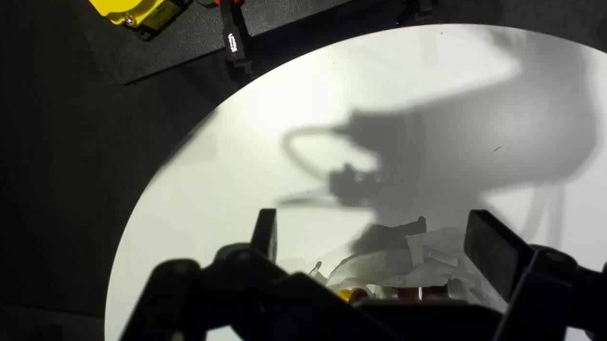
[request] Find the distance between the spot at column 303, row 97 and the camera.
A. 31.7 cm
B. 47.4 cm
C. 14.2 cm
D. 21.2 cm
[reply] B.
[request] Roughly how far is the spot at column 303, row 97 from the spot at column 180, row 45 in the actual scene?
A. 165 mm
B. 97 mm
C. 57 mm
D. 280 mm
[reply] A.
